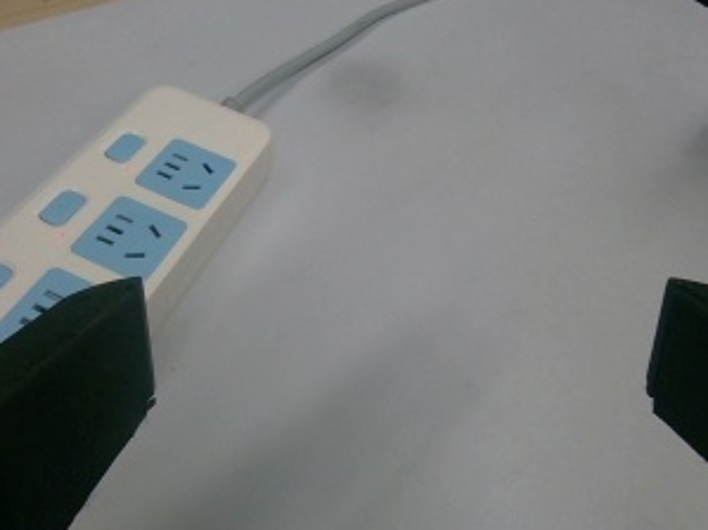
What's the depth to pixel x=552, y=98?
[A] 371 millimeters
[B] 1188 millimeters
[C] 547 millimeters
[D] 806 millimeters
[A]
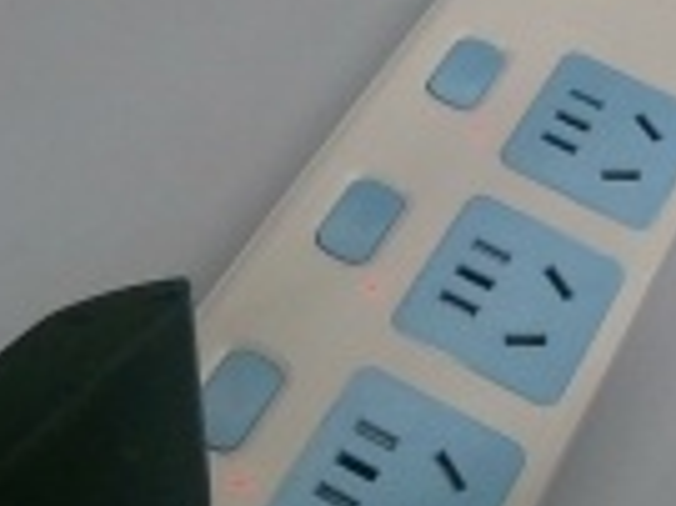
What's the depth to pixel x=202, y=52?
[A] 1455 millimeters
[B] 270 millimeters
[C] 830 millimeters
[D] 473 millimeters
[B]
